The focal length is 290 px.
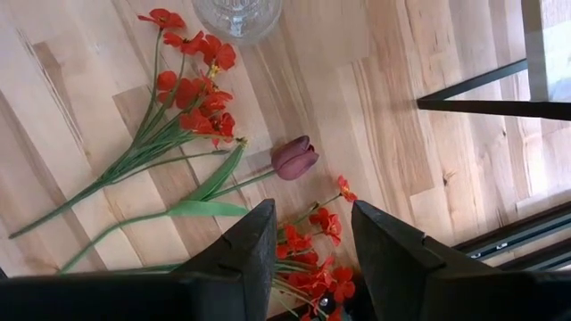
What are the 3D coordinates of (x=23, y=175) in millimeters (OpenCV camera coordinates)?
(-268, 14, 285)

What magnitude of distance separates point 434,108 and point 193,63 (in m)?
0.246

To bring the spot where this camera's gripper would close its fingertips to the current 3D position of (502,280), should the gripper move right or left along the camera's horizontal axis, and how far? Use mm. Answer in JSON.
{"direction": "right", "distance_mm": 19}

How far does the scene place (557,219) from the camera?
36.3 cm

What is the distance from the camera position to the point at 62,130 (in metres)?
0.281

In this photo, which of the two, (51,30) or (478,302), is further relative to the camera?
(51,30)

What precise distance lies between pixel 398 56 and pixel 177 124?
0.239 metres

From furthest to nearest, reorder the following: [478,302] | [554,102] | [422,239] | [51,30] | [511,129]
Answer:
[511,129], [51,30], [554,102], [422,239], [478,302]

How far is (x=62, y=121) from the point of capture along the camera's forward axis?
0.915ft

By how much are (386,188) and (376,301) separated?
27.2 centimetres

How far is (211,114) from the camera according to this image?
27.2 cm

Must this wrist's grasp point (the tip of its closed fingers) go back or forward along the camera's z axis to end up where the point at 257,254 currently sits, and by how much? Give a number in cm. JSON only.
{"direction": "back", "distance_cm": 3.9}

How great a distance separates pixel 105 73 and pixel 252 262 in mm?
289

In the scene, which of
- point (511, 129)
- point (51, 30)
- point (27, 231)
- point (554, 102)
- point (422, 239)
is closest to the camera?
point (422, 239)

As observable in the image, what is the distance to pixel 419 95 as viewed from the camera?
31.9 cm

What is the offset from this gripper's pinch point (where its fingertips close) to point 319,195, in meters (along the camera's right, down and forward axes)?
(0.022, 0.021, 0.222)

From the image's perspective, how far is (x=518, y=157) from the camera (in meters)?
0.352

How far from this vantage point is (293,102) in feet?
0.995

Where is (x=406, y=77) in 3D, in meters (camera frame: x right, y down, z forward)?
(0.125, -0.092, 0.312)

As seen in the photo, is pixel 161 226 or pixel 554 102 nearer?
pixel 554 102

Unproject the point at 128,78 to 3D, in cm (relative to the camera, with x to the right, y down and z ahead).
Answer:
(-15.8, -8.0, 27.8)

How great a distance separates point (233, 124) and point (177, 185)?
0.093 meters

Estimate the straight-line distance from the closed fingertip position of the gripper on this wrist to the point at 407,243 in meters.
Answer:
0.043

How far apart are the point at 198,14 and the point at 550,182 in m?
0.451

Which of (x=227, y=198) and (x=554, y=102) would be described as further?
(x=227, y=198)

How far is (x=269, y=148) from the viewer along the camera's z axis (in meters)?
0.311

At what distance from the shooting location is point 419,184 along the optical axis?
34.5 cm
